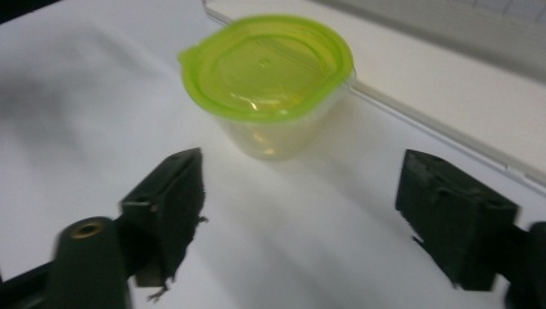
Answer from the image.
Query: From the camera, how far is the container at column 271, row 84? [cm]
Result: 17.4
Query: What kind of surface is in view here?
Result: A plain white, smooth surface
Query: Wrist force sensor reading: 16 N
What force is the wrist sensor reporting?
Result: The wrist sensor is reporting a force of 16 N.
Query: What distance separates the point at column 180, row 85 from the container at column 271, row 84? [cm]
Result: 13.0
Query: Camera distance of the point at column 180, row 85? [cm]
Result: 26.8
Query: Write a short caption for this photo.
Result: A small clear tub with a bright green lid sits on a white surface in front of an open gripper.
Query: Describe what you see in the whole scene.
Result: A round, clear plastic tub with a see-through green lid stands on a plain white surface. Two dark gripper fingers reach in from the lower left and right, with an open space between them. Part of a pale, flat-edged object runs along the upper right.
